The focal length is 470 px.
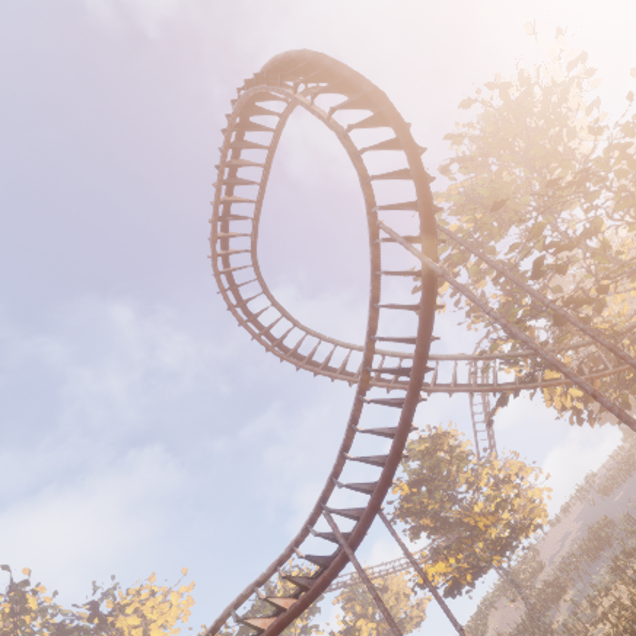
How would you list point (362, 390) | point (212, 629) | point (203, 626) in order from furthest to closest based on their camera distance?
point (203, 626), point (212, 629), point (362, 390)

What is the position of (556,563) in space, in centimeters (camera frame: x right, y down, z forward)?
(2473, 2538, 4444)

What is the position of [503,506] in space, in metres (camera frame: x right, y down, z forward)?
(11.92, 12.02, 27.95)

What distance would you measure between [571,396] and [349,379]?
32.6ft

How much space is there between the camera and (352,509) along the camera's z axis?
43.0 ft

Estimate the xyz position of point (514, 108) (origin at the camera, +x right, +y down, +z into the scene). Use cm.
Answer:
(821, -867, 1874)

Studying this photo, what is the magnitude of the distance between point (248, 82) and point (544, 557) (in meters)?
56.7

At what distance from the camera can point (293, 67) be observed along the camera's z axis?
14.8 metres

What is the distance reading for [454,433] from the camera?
34000mm

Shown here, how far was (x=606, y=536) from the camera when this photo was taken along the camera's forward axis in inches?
1391

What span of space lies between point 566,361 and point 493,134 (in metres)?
10.3

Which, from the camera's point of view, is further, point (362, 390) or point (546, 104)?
point (546, 104)

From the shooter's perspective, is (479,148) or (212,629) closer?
(212,629)

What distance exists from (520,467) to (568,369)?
27.8 meters

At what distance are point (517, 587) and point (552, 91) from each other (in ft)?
100

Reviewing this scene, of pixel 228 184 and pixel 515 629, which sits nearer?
pixel 228 184

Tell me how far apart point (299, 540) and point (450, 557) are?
66.8 ft

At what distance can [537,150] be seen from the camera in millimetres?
17359

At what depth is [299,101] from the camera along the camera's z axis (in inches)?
523

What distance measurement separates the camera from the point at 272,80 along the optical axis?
643 inches

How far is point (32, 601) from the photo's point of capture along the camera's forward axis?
57.0 metres

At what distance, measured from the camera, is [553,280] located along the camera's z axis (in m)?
65.3

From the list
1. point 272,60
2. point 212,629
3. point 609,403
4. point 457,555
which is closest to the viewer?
point 609,403
